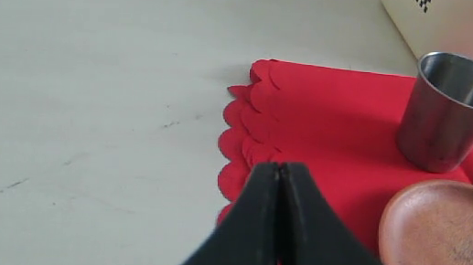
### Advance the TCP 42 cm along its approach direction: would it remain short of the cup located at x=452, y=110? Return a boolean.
False

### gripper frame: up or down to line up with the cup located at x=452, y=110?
Down

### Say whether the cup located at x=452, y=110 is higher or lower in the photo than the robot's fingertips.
Higher

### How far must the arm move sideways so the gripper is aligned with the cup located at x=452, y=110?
12.5 cm right

